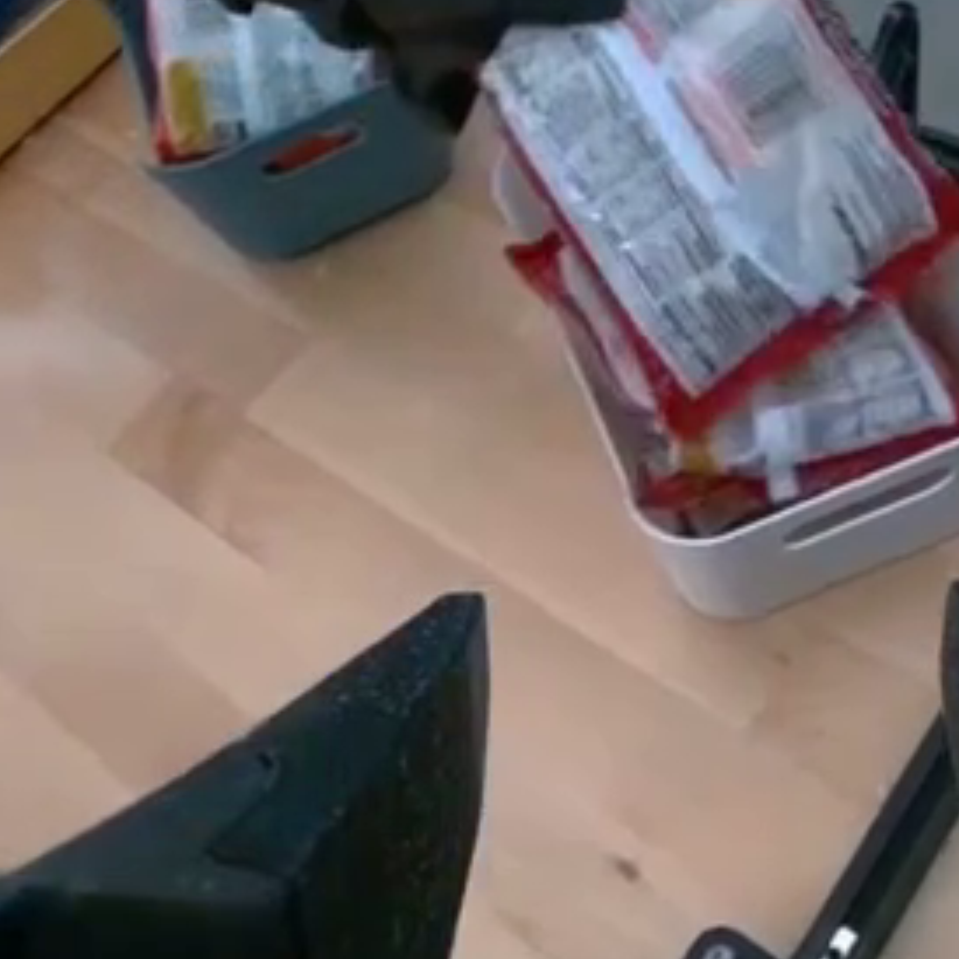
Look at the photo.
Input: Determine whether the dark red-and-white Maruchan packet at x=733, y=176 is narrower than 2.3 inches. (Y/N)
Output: N.
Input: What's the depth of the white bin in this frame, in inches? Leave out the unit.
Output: 14.8
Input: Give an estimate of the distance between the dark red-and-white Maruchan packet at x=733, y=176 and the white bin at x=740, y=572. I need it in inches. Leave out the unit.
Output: 5.0
